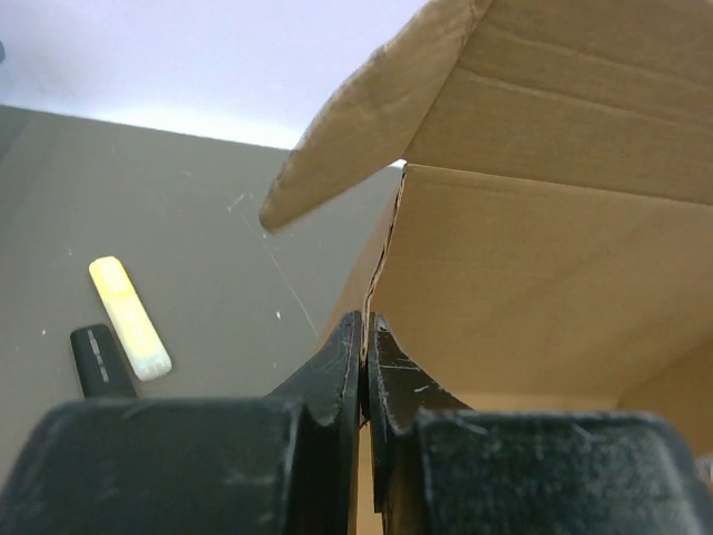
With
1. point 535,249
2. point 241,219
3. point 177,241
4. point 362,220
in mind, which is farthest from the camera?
point 362,220

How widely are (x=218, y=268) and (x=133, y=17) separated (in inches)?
12.70

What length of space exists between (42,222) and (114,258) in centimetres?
8.9

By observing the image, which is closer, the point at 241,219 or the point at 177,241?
the point at 177,241

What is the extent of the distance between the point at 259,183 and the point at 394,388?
1.533ft

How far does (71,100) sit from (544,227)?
58.0cm

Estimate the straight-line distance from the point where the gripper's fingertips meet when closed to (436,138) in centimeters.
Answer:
6.8

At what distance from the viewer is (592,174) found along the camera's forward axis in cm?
17.9

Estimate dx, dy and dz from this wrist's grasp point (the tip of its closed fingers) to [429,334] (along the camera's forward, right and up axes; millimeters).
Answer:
(84, 35, -16)

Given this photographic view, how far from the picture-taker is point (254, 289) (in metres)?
0.390

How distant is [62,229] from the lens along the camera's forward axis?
37.8cm

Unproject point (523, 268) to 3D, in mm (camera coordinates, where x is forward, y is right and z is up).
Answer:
(210, 78, 0)

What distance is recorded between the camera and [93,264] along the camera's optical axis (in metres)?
0.341

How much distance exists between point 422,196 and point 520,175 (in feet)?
0.136

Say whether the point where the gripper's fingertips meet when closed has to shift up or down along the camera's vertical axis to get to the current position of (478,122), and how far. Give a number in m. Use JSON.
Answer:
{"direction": "up", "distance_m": 0.070}

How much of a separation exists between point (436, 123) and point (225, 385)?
0.810 ft

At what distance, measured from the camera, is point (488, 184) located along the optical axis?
17.1 cm

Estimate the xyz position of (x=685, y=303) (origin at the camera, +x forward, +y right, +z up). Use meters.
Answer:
(0.249, 0.187, -0.020)

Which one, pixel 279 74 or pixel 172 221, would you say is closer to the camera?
pixel 172 221

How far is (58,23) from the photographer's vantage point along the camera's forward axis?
47.7cm

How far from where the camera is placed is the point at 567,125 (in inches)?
6.26

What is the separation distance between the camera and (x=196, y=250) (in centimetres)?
40.4

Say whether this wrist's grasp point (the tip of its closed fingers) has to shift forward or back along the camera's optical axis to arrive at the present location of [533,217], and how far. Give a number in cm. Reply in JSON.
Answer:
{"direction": "forward", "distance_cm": 4.0}

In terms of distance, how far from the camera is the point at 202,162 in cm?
51.4

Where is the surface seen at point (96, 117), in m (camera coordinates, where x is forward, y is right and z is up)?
(0.540, -0.334, 0.189)

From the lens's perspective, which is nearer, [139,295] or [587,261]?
[587,261]

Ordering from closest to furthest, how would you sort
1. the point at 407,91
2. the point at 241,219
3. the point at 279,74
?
the point at 407,91
the point at 241,219
the point at 279,74
